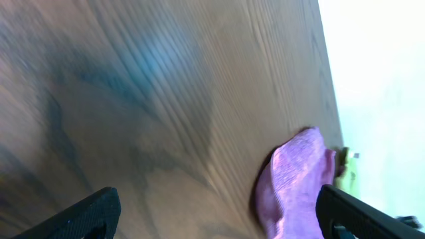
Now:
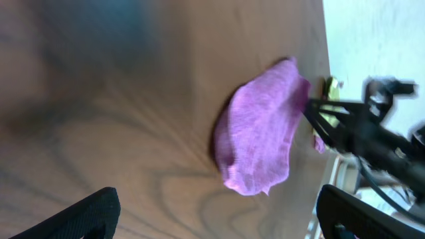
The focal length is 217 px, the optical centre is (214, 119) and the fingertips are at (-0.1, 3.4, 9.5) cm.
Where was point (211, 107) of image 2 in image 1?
[253, 167]
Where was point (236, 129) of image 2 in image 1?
[276, 187]
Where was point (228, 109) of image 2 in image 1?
[269, 168]
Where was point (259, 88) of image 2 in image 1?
[292, 151]
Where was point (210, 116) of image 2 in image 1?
[252, 175]
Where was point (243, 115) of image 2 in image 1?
[281, 175]
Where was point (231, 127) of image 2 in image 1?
[273, 185]
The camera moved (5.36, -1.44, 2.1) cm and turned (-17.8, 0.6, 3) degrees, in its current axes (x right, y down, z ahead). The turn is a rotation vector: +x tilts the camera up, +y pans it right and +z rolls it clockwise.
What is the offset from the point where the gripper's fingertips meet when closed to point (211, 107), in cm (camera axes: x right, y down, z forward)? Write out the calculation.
In image 1: (253, 167)
Lens distortion: small
Without the rotation = (253, 167) rotated by (17.8, -0.6, -3) degrees = (251, 97)
Parallax in x = 251 − 211 = 40 px
Pixels from centre = 251 − 214 = 37 px
Depth = (focal length × move right − pixels from centre × move ahead) ÷ parallax = (217 × 5.36 − 37 × 2.1) ÷ 40 = (1163.12 − 77.7) ÷ 40 = 1085.42 ÷ 40 = 27.1 cm
Right of the camera = (x − centre x) × depth ÷ focal length = (211 − 214) × 27.1 ÷ 217 = -0.4 cm
Down from the camera = (y − centre y) × depth ÷ focal length = (107 − 119) × 27.1 ÷ 217 = -1.5 cm
Offset = (right, down, depth) − fingertips = (-0.4, -1.5, 27.1) − (-0.1, 3.4, 9.5) = (-0.3, -4.9, 17.6) cm
Would the fingertips close on that exact spot? no
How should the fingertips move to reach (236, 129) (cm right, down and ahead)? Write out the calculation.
In image 1: (276, 187)
Lens distortion: small
Without the rotation = (276, 187) rotated by (17.8, -0.6, -3) degrees = (272, 114)
Parallax in x = 272 − 236 = 36 px
Pixels from centre = 272 − 214 = 58 px
Depth = (focal length × move right − pixels from centre × move ahead) ÷ parallax = (217 × 5.36 − 58 × 2.1) ÷ 36 = (1163.12 − 121.8) ÷ 36 = 1041.32 ÷ 36 = 28.9 cm
Right of the camera = (x − centre x) × depth ÷ focal length = (236 − 214) × 28.9 ÷ 217 = 2.9 cm
Down from the camera = (y − centre y) × depth ÷ focal length = (129 − 119) × 28.9 ÷ 217 = 1.3 cm
Offset = (right, down, depth) − fingertips = (2.9, 1.3, 28.9) − (-0.1, 3.4, 9.5) = (3.0, -2.1, 19.4) cm
Would the fingertips close on that exact spot? no
